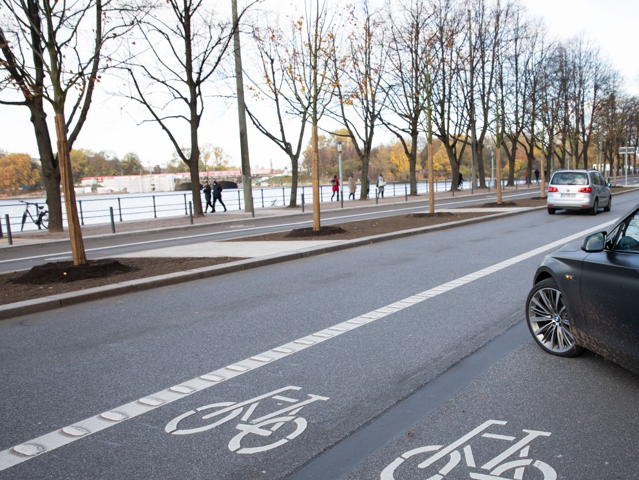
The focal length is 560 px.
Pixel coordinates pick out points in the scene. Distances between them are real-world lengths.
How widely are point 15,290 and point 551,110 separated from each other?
50.8m

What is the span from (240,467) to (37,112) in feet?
67.8

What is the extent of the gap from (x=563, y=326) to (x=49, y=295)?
700 centimetres

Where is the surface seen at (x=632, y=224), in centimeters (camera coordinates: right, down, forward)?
(226, -11, 396)

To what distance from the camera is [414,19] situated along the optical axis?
37368 mm

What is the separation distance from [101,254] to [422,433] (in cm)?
1308

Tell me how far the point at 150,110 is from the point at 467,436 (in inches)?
987

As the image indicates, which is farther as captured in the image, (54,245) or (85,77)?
(54,245)

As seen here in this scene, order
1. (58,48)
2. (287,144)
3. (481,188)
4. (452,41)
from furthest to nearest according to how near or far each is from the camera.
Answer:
(481,188), (287,144), (452,41), (58,48)

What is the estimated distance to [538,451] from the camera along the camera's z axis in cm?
314

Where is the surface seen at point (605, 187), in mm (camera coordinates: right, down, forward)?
(11859, -2180, 22781)

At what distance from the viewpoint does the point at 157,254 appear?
1302cm

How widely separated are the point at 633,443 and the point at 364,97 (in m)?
32.8

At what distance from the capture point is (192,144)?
27455 millimetres

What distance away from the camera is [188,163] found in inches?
1086

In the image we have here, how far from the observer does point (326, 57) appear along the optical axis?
20238 mm

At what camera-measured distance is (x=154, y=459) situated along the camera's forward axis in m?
3.28

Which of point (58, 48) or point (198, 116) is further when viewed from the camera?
point (198, 116)

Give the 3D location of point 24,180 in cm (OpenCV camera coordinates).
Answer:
(-1944, -392, 3748)

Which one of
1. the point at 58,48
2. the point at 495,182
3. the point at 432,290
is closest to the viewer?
the point at 432,290

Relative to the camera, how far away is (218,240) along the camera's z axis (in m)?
16.5

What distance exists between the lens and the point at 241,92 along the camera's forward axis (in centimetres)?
2753
